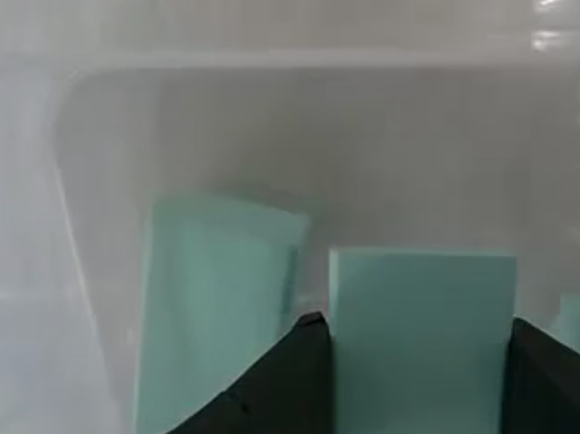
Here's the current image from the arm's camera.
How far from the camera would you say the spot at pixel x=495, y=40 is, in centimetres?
11.4 centimetres.
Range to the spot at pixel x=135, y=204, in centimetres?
14.1 centimetres.
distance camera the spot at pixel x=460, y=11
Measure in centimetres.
11.3 centimetres.
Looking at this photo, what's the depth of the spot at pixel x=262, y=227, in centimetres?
12.3 centimetres.
